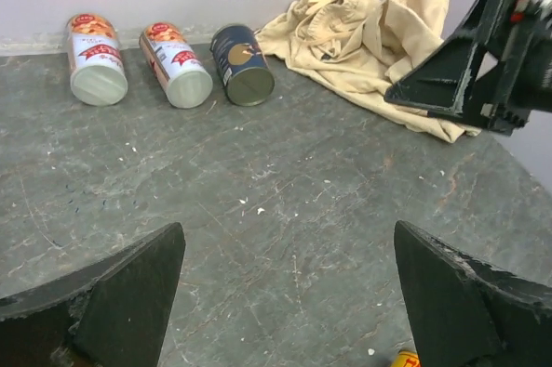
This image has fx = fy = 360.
Rotate the picture 90 degrees clockwise. Does the tall can at 98,79 end up below or above the dark can at 245,74? Return JSON.
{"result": "above"}

If I put my fingers on the right side of the dark can at 245,74, from the camera's view, are they between the dark can at 245,74 and the tall can at 98,79? Return JSON.
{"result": "no"}

